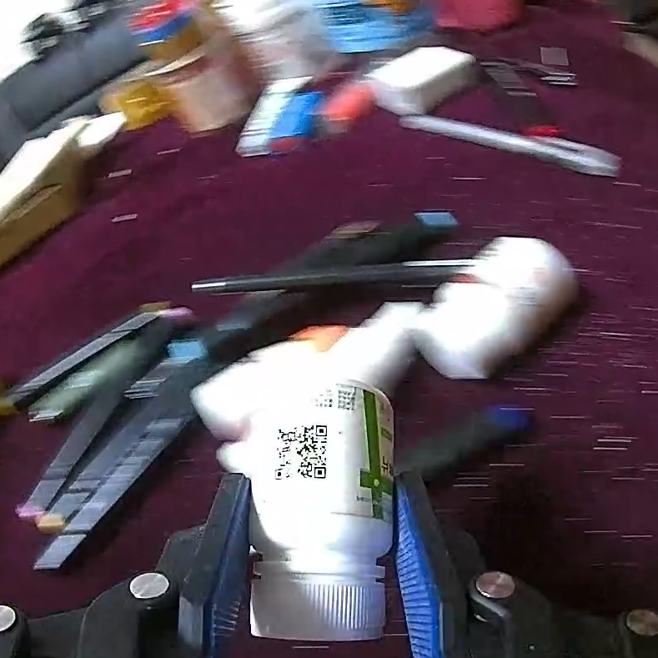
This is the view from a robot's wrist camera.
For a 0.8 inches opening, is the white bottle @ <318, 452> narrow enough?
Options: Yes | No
No

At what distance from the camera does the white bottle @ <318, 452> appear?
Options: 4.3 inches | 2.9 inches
4.3 inches

